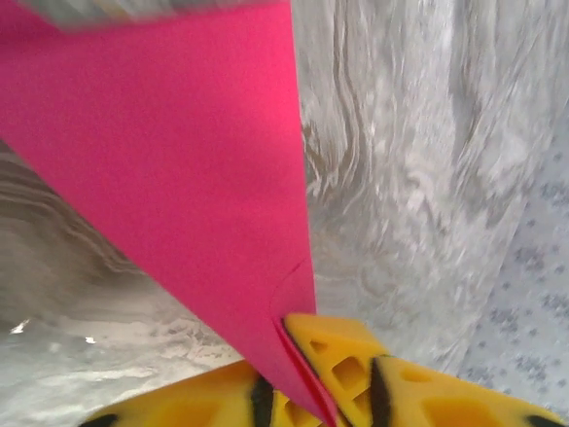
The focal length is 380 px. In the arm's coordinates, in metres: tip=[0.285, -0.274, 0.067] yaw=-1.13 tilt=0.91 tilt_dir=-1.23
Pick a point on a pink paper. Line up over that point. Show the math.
Pink paper: pixel (199, 165)
Spot straight below the gripper: (188, 291)
Offset right in the image ~ 0.007 m
Offset up in the image ~ 0.042 m
Image right, in the arm's axes = (cos(yaw), sin(yaw)) = (cos(-1.13), sin(-1.13)) = (0.427, -0.904)
Image up, in the arm's axes = (-sin(yaw), cos(yaw)) = (0.904, 0.427)
Move = offset right * image right + offset up * image up = 0.007 * (0.427, -0.904) + 0.042 * (0.904, 0.427) = (0.041, 0.012) m
Goal = tip + move = (0.285, -0.274) + (0.041, 0.012) = (0.326, -0.262) m
Length of the move = sqrt(0.041**2 + 0.012**2) = 0.043 m
Lined up before moving (within 0.02 m)? 0.043 >= 0.02, so no
